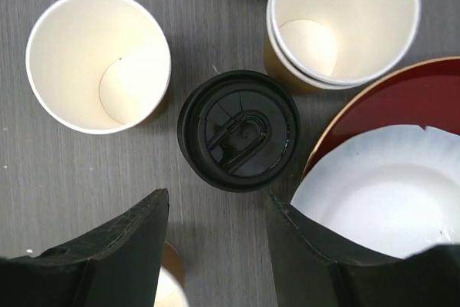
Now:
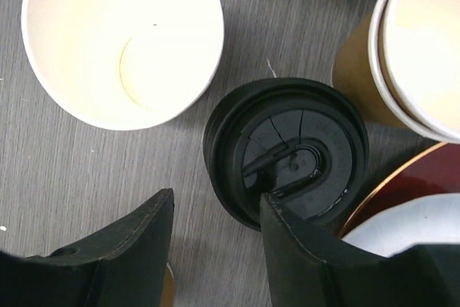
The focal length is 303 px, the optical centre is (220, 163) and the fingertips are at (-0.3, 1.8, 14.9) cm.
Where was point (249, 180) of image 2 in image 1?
[215, 152]
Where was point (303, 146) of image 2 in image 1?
[247, 118]
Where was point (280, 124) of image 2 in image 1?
[225, 105]
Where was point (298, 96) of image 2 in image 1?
[234, 82]
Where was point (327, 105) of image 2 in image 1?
[255, 84]
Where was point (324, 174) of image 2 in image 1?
[267, 135]
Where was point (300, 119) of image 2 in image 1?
[239, 98]
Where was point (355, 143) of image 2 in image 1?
[283, 106]
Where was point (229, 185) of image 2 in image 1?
[202, 161]
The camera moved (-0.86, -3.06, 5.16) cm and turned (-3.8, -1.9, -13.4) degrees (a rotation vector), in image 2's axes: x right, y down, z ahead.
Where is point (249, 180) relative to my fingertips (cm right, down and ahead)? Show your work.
Match in image 1: (215, 152)
Lens distortion: small
Corrected for the turn = (215, 152) rotated by (3.8, 1.9, 13.4) degrees = (230, 132)
Parallax in y = 132 - 180 = -48 px
Pixels from centre = 132 - 163 = -31 px
Depth = (focal length × move down - pixels from centre × move ahead) / parallax = (303 × (-3.06) - (-31) × 5.16) / (-48) = (-927.18 - (-159.96)) / (-48) = -767.22 / (-48) = 16.0 cm
Right of the camera = (x - centre x) × depth / focal length = (249 - 220) × 16.0 / 303 = 1.5 cm
Down from the camera = (y - centre y) × depth / focal length = (180 - 163) × 16.0 / 303 = 0.9 cm
From the fingertips = (right, down, depth) - fingertips = (1.5, 0.9, 16.0) - (-0.3, 1.8, 14.9) = (1.8, -0.9, 1.1) cm
Between the fingers? maybe
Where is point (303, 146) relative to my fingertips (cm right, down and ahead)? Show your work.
Match in image 1: (247, 118)
Lens distortion: small
Corrected for the turn = (247, 118) rotated by (3.8, 1.9, 13.4) degrees = (270, 106)
Parallax in y = 106 - 146 = -40 px
Pixels from centre = 106 - 163 = -57 px
Depth = (focal length × move down - pixels from centre × move ahead) / parallax = (303 × (-3.06) - (-57) × 5.16) / (-40) = (-927.18 - (-294.12)) / (-40) = -633.06 / (-40) = 15.8 cm
Right of the camera = (x - centre x) × depth / focal length = (303 - 220) × 15.8 / 303 = 4.3 cm
Down from the camera = (y - centre y) × depth / focal length = (146 - 163) × 15.8 / 303 = -0.9 cm
From the fingertips = (right, down, depth) - fingertips = (4.3, -0.9, 15.8) - (-0.3, 1.8, 14.9) = (4.6, -2.7, 0.9) cm
Between the fingers? no
